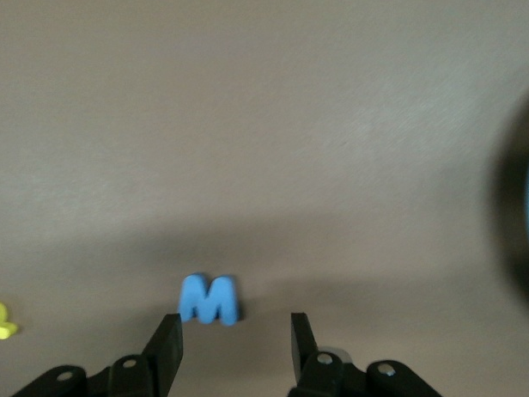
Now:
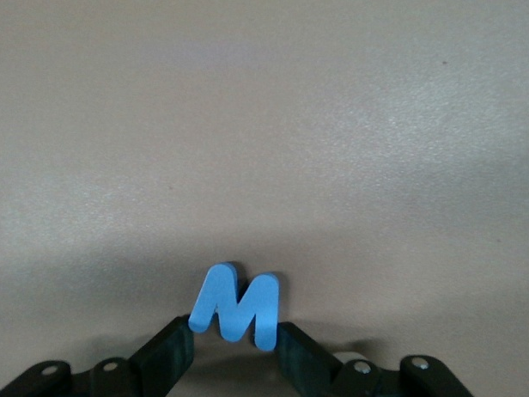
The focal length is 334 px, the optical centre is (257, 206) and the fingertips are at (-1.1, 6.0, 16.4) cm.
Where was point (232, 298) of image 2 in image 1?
[202, 296]
